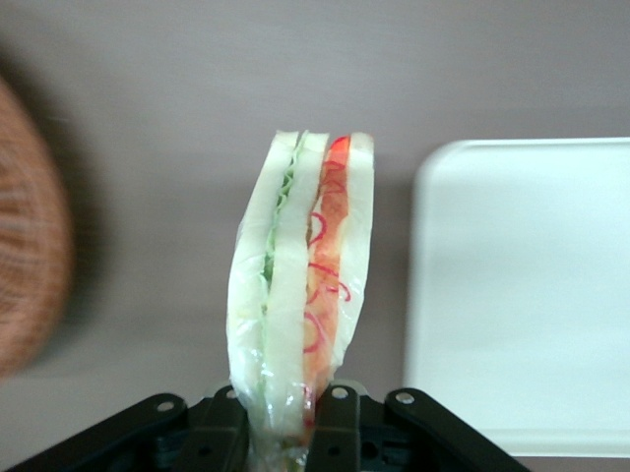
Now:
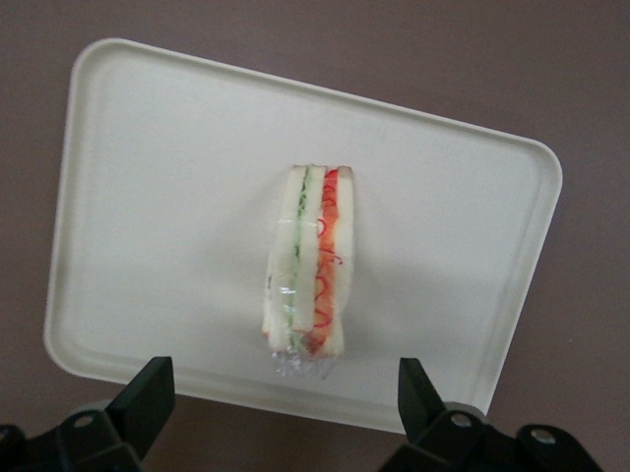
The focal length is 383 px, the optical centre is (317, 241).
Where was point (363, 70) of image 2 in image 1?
out of view
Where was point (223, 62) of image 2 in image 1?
[572, 129]
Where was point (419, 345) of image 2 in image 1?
out of view
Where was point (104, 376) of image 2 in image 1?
hidden
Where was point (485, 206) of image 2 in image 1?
out of view
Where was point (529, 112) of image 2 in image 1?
out of view
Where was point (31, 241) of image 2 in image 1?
[385, 344]
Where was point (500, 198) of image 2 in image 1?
out of view
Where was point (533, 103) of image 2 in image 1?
out of view
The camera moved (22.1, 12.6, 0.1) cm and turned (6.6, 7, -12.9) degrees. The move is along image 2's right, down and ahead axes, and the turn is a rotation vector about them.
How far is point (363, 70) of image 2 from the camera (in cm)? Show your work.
Match in image 1: out of view, so can't triangulate
Depth by eye ~ 28.9 cm
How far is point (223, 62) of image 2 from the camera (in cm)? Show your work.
Match in image 1: (572, 129)
Lens distortion: small
With the camera's turn undone = (572, 129) rotated by (-6.6, -7, 12.9) degrees = (518, 230)
Shift in x = 518 - 223 = 295 px
Pixels from centre = 518 - 317 = 201 px
Depth = (focal length * move right - pixels from centre * move ahead) / shift = (383 * 22.1 - 201 * 0.1) / 295 = (8464.3 - 20.1) / 295 = 8444.2 / 295 = 28.6 cm
